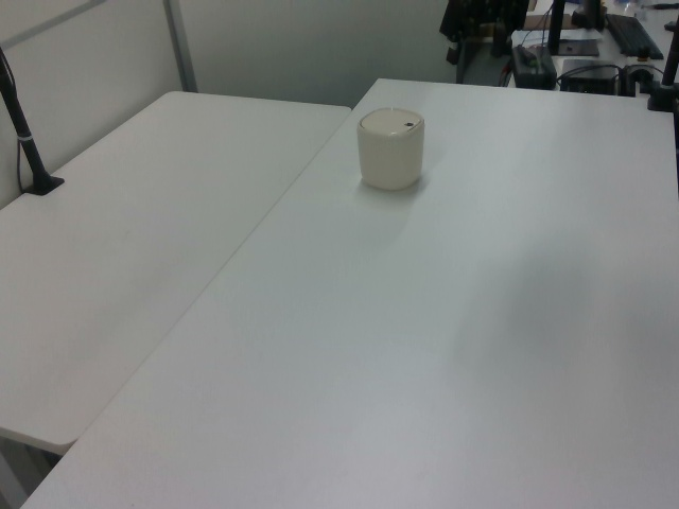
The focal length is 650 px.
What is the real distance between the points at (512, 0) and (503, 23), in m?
0.036
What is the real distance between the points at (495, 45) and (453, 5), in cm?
13.4
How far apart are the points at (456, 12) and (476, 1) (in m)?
0.036
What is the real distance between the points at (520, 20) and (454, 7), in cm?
13.7
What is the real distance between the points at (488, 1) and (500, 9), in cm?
2.5
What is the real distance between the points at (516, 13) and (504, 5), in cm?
5.3
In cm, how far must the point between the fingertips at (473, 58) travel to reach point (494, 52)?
4.4
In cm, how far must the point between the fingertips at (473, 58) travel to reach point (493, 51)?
4.4
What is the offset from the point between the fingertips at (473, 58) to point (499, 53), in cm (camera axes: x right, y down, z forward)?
4.3, -1.1, 0.8
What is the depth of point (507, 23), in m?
1.011
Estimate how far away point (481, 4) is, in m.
0.966
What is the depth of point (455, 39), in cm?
99.1
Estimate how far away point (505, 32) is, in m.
1.028
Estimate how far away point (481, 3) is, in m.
0.965
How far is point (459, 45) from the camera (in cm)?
99.7
